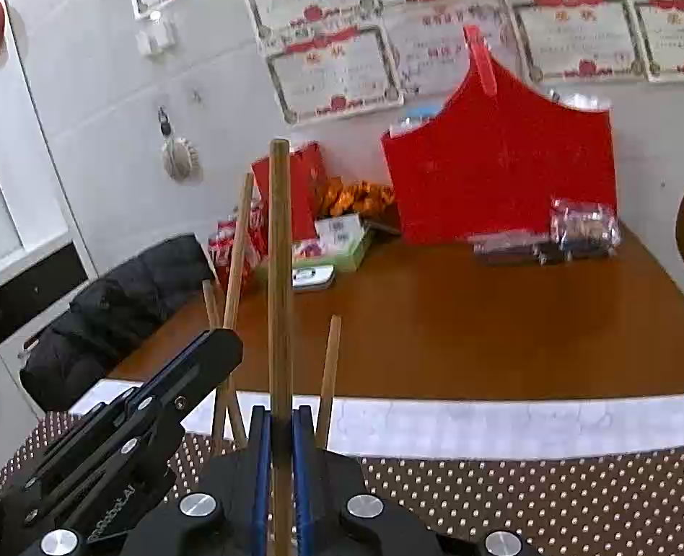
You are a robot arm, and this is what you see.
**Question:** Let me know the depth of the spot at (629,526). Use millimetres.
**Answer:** About 233 mm.

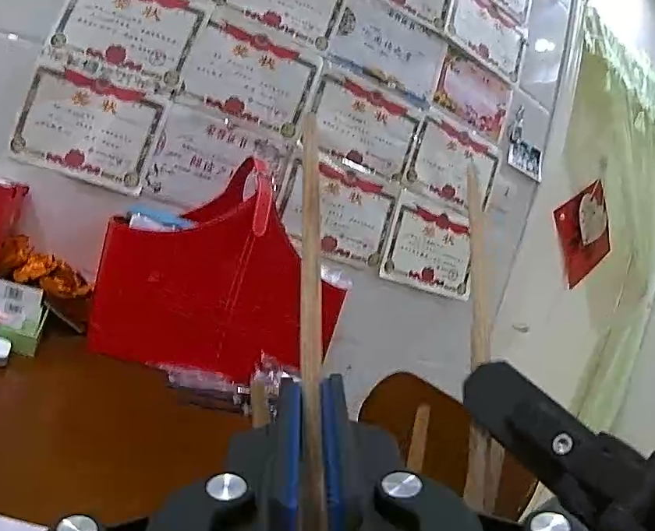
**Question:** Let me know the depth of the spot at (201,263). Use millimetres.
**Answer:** About 714 mm.

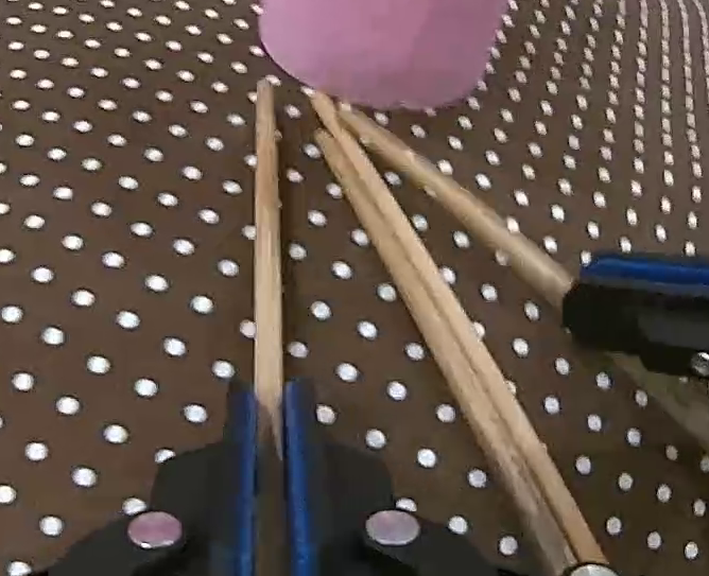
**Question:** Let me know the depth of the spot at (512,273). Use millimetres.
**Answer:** About 172 mm.

